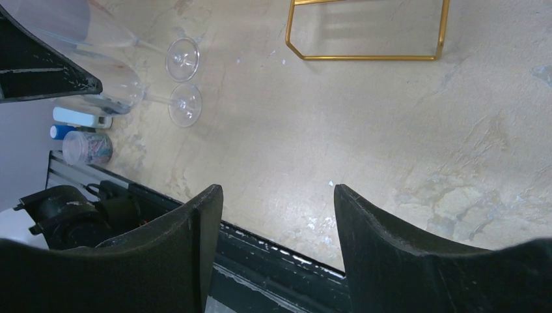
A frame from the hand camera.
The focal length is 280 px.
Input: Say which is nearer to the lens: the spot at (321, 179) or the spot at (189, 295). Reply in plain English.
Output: Of the spot at (321, 179) and the spot at (189, 295), the shallower in depth is the spot at (189, 295).
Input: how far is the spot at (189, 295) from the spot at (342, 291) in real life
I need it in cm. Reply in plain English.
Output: Between the spot at (342, 291) and the spot at (189, 295), the distance is 27.8 cm.
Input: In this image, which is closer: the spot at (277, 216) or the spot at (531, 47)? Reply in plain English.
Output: Of the spot at (531, 47) and the spot at (277, 216), the one nearer the lens is the spot at (531, 47).
